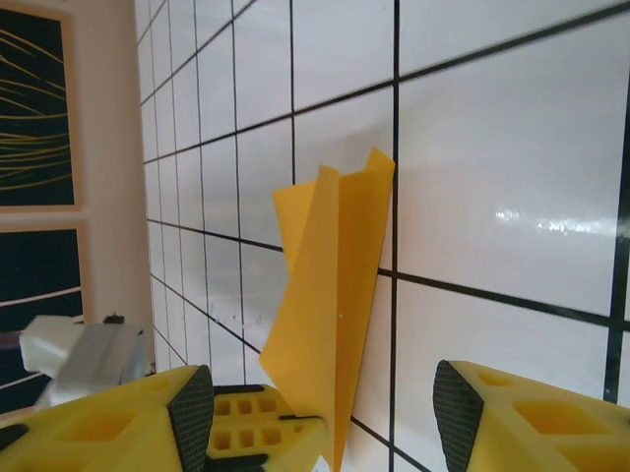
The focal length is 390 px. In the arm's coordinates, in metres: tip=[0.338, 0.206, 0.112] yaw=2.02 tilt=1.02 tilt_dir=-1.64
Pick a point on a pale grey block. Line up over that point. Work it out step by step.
Pale grey block: at (74, 359)
Where the gripper would land: (534, 320)
Error right in the image: about -0.099 m
Error up in the image: about -0.011 m
Image right, in the arm's axes = (cos(yaw), sin(yaw)) = (cos(2.02), sin(2.02)) = (-0.434, 0.901)
Image up, in the arm's axes = (-sin(yaw), cos(yaw)) = (-0.901, -0.434)
Move = error right * image right + error up * image up = -0.099 * (-0.434, 0.901) + (-0.011) * (-0.901, -0.434) = (0.053, -0.084) m
New position = tip + move = (0.338, 0.206) + (0.053, -0.084) = (0.391, 0.122) m
Distance to move = sqrt(0.053^2 + (-0.084)^2) = 0.099 m
Lined up to begin with (within 0.02 m)? 0.099 >= 0.02, so no
